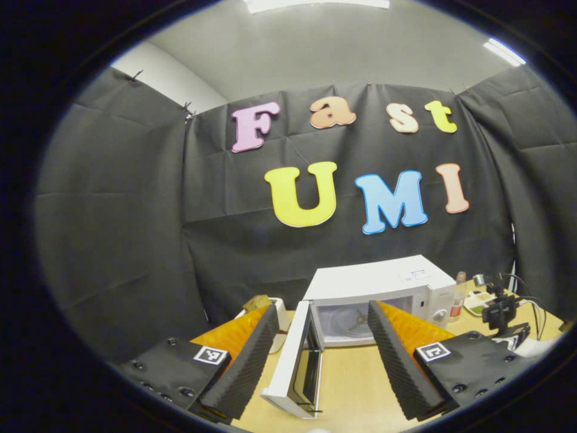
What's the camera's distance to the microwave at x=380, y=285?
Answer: 468mm
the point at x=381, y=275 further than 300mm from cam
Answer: yes
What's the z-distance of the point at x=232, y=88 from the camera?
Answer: 2194mm
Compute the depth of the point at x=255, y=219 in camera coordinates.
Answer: 905mm
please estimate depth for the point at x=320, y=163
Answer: 900mm
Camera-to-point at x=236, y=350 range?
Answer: 76mm
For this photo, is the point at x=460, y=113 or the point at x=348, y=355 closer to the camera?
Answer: the point at x=348, y=355
